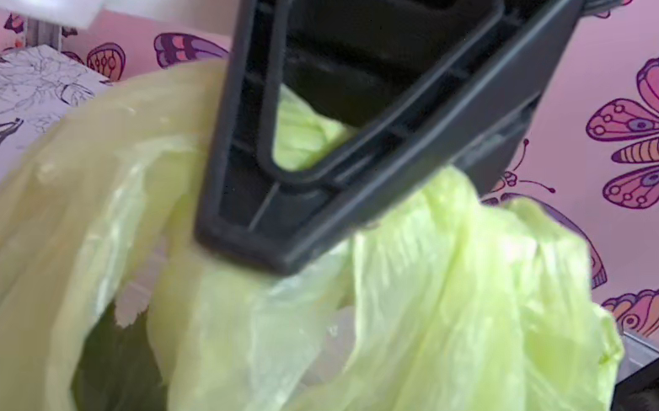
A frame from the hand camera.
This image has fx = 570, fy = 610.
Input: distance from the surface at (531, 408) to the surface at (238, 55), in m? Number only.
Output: 0.076
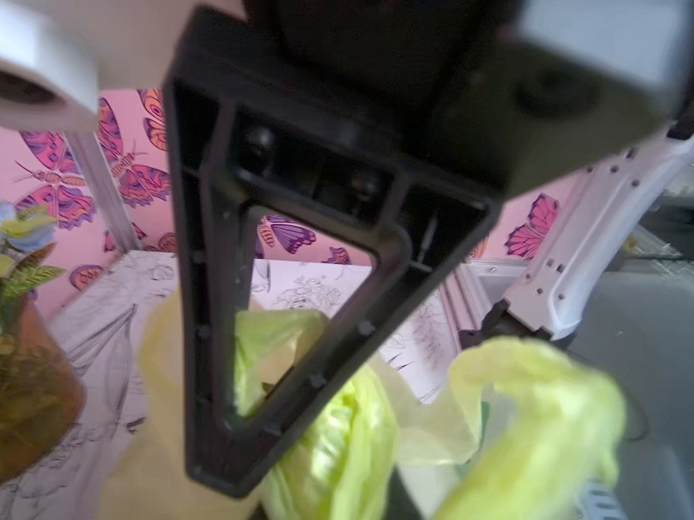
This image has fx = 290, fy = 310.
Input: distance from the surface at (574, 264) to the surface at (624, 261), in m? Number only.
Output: 0.573
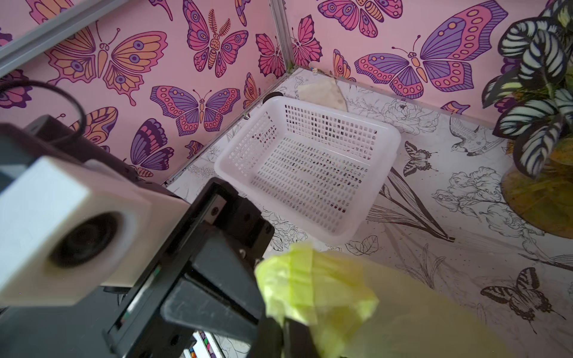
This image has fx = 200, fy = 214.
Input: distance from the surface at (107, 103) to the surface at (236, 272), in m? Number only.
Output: 0.640
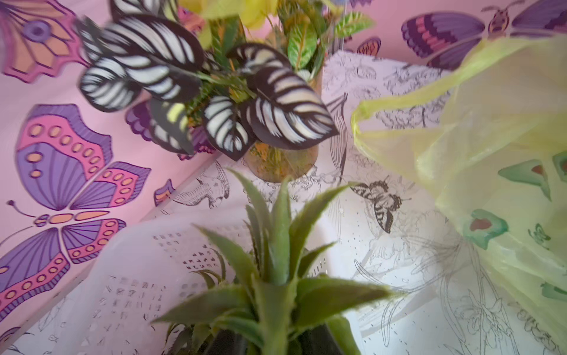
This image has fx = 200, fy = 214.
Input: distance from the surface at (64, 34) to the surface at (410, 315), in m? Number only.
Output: 0.504
